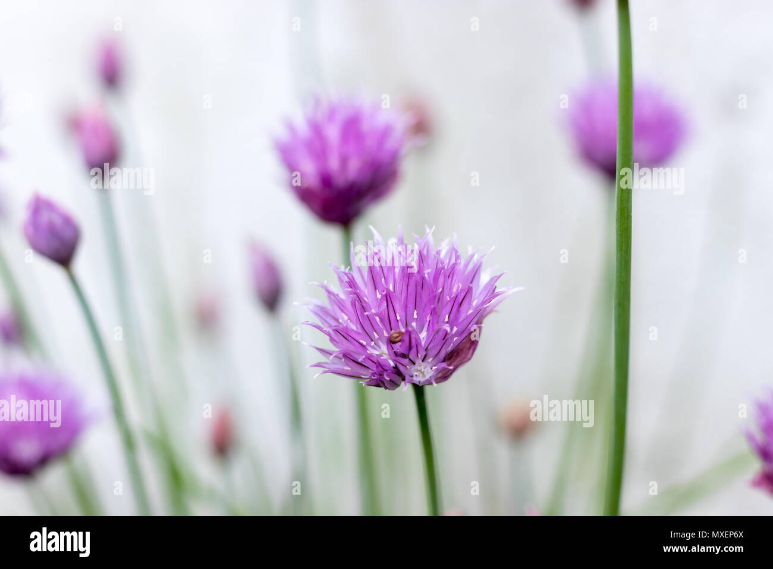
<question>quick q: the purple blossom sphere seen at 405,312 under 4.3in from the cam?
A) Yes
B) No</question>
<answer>B</answer>
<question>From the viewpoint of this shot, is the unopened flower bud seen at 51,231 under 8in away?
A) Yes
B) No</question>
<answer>A</answer>
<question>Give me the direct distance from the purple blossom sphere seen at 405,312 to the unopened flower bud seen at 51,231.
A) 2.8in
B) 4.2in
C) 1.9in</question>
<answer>A</answer>
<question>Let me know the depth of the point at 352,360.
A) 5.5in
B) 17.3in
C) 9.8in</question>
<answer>A</answer>
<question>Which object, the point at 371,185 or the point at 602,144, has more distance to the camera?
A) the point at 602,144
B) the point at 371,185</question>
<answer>A</answer>
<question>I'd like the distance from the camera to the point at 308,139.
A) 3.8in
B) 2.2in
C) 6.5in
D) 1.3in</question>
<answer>C</answer>
